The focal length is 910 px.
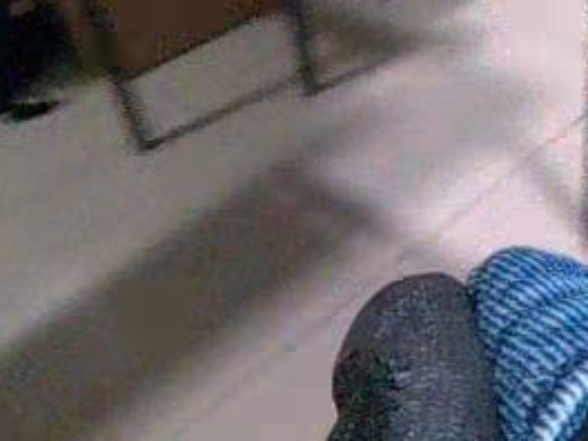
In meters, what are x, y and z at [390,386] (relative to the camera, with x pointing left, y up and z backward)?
(-0.007, -0.012, -0.068)

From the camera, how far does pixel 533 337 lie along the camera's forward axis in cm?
7.1

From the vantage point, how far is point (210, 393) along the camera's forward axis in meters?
1.11

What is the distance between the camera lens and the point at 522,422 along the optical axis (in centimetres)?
6.5

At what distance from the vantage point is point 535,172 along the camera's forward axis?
128.1 cm

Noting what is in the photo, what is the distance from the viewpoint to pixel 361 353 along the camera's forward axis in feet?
0.24

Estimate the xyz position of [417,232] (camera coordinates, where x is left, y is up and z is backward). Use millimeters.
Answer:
(-171, -17, -1237)

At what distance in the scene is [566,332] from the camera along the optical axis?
7.0 centimetres

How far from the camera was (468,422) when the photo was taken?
2.51 inches

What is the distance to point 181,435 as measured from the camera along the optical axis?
107.4cm

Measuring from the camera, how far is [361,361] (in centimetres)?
7.3
